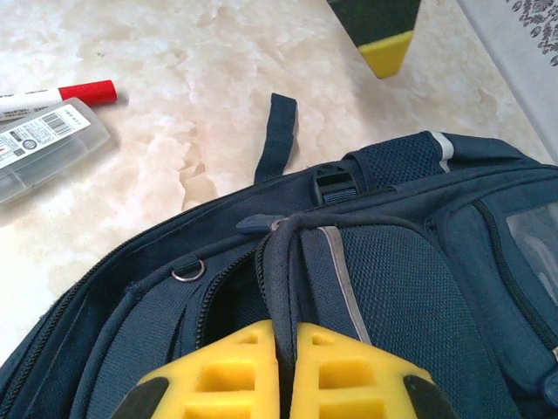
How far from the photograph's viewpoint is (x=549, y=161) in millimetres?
418

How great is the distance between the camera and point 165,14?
1.141 feet

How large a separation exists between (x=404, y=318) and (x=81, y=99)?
267 millimetres

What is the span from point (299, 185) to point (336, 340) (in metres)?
0.15

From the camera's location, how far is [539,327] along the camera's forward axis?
0.19 meters

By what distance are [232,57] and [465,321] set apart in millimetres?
313

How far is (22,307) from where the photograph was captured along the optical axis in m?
0.19

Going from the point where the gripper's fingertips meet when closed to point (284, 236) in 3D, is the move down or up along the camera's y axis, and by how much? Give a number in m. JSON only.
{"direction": "up", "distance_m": 0.029}

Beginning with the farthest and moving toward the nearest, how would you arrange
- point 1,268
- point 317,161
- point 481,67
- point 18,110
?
1. point 481,67
2. point 317,161
3. point 18,110
4. point 1,268

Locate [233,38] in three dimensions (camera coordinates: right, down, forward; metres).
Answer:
(-0.048, -0.184, 0.359)

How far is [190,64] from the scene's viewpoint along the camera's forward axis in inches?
12.73

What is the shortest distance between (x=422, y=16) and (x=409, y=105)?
0.21m

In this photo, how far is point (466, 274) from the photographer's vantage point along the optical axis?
0.633 feet

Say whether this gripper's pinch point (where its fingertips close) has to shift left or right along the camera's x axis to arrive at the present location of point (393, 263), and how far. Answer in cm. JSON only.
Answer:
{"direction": "right", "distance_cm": 4.4}

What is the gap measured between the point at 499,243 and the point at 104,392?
0.721ft

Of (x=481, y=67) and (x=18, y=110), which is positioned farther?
(x=481, y=67)

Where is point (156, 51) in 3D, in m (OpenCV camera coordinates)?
(-0.115, -0.151, 0.319)

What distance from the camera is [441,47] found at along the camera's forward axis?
1.559ft

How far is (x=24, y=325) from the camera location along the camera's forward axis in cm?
19.0

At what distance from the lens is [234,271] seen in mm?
125

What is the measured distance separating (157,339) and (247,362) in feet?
0.20

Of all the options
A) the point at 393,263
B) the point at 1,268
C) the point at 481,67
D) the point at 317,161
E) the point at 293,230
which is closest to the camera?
the point at 293,230

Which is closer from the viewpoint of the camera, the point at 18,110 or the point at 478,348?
the point at 478,348

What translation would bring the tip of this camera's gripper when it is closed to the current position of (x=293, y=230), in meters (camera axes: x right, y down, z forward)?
(0.004, -0.030, 0.016)

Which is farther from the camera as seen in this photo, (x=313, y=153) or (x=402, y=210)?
(x=313, y=153)

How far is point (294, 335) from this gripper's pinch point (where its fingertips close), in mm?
14

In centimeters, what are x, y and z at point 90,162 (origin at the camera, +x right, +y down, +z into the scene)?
(-13.7, -3.7, 24.7)
